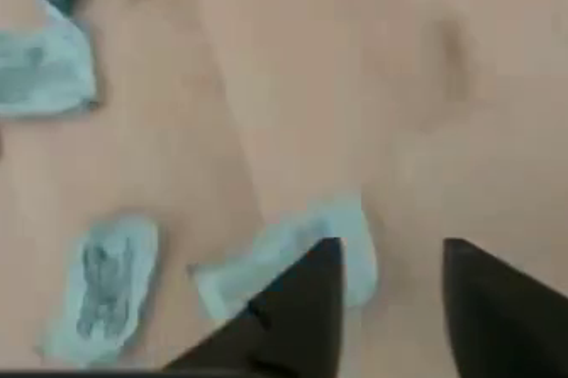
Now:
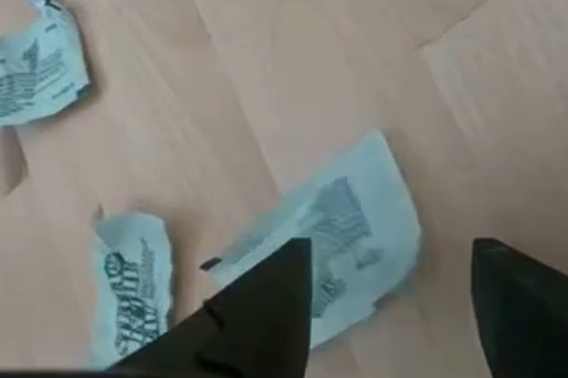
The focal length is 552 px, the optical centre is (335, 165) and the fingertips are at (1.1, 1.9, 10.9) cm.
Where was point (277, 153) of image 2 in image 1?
[269, 190]
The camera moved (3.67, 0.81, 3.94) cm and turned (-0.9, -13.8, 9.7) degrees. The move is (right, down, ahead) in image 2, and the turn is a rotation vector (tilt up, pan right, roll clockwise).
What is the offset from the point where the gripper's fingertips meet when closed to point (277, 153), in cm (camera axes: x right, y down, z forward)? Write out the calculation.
Same point in image 1: (269, 190)
Lens distortion: small
Without the rotation = (269, 190) rotated by (0.9, 13.8, -9.7) degrees = (406, 181)
Disparity in x = 406 − 277 = 129 px
Pixels from centre = 406 − 335 = 71 px
Depth = (focal length × move right − pixels from centre × move ahead) / disparity = (552 × 3.67 − 71 × 3.94) / 129 = (2025.84 − 279.74) / 129 = 1746.1 / 129 = 13.5 cm
Right of the camera = (x − centre x) × depth / focal length = (277 − 335) × 13.5 / 552 = -1.4 cm
Down from the camera = (y − centre y) × depth / focal length = (153 − 165) × 13.5 / 552 = -0.3 cm
From the fingertips = (right, down, depth) − fingertips = (-1.4, -0.3, 13.5) − (1.1, 1.9, 10.9) = (-2.5, -2.2, 2.6) cm
Between the fingers? no
